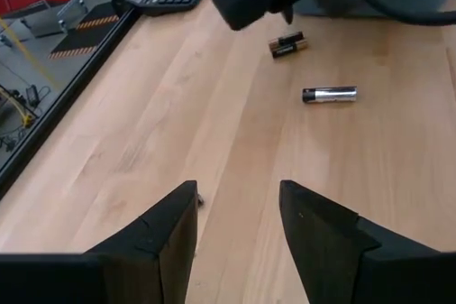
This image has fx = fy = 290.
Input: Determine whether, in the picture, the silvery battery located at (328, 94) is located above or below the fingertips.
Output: In the picture, the silvery battery located at (328, 94) is above the fingertips.
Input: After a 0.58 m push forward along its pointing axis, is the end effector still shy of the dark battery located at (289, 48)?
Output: no
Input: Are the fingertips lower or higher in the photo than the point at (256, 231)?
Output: In the photo, the fingertips appear higher than the point at (256, 231).
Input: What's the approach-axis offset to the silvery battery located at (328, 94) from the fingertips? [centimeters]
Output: 18.0 cm.
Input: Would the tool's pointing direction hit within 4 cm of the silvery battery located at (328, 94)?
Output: no
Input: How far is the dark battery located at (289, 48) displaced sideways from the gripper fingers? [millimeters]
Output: Estimate: 77 mm right.
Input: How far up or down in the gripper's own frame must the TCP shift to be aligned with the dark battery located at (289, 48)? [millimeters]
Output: You'd move 45 mm up.
